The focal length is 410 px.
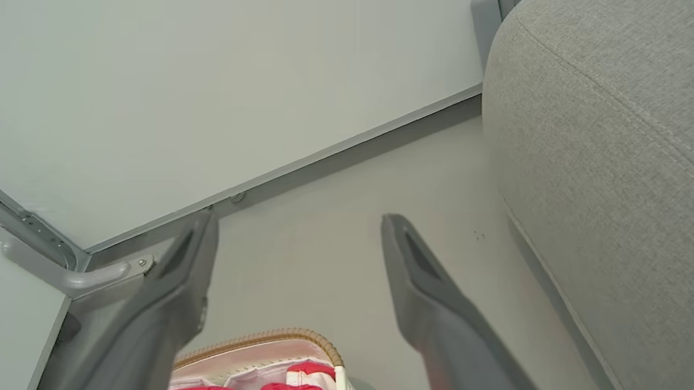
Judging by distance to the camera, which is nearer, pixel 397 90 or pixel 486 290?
pixel 486 290

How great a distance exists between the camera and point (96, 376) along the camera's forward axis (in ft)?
0.20

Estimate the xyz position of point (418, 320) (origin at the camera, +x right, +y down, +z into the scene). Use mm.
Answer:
(14, 26, 86)

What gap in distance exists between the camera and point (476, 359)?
7.2cm

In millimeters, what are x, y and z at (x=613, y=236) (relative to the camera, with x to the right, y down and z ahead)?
(166, 26, 281)

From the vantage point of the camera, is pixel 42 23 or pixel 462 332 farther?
pixel 42 23

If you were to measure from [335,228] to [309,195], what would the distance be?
0.12 metres

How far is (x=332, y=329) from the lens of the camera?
24.16 inches

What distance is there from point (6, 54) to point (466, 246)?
30.83 inches

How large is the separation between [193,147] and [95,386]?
741mm

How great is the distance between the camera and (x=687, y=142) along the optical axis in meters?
0.24

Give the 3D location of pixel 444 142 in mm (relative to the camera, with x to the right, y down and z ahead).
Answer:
(179, -98, 795)

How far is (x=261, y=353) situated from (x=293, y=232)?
0.32 metres

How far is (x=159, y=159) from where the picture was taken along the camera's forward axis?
0.75 meters

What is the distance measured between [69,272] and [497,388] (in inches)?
36.52

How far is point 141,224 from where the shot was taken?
0.85m

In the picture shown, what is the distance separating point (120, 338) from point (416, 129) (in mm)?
821

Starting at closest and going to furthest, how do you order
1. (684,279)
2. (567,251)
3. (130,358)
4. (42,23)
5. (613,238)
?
(130,358) < (684,279) < (613,238) < (567,251) < (42,23)

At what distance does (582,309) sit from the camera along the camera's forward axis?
0.37 metres

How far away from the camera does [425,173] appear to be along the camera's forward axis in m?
0.76

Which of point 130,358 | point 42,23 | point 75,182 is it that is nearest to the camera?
point 130,358

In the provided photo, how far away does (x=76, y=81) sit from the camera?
2.046 ft

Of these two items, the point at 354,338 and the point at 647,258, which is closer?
the point at 647,258
